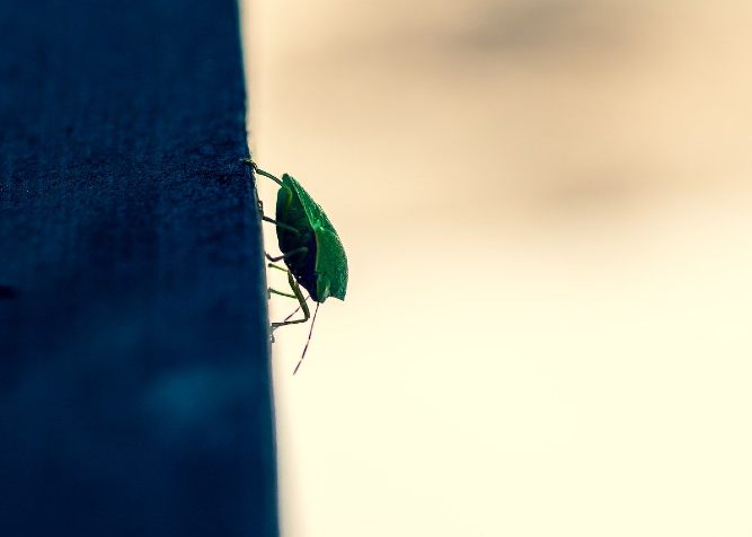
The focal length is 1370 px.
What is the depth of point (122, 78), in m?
0.085
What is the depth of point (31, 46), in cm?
8.6
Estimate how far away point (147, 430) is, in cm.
6.5
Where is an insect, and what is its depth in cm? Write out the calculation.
Pixel: (304, 251)
Opposite edges: (286, 174), (304, 357)
Span in pixels = sqrt((304 - 286)**2 + (357 - 174)**2) = 184 px
Actual span ~ 1.6 cm
Distance from the camera = focal length * actual span / span in pixels = 1370 * 1.6 / 184 = 11.9 cm
